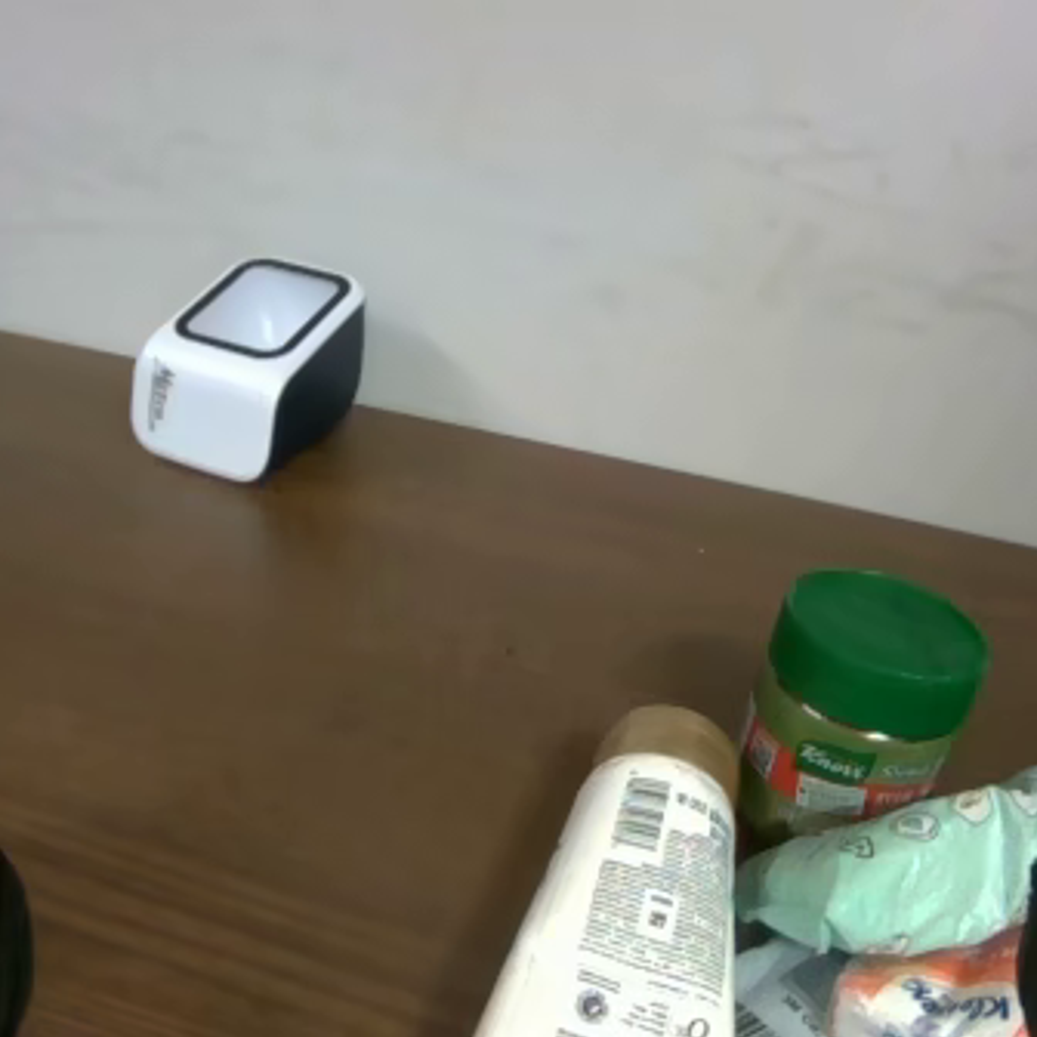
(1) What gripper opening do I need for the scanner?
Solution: The scanner: about 120 millimeters.
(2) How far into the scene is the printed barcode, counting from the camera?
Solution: Looks like 287 millimeters.
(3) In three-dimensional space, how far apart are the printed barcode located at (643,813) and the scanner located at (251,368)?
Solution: I get 329 millimeters.
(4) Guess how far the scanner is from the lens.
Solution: 514 millimeters, roughly.
